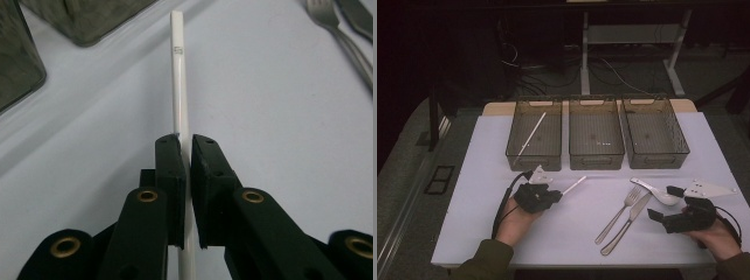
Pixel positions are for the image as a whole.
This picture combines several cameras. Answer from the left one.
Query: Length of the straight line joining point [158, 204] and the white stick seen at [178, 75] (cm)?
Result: 8.0
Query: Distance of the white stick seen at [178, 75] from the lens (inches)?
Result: 5.1
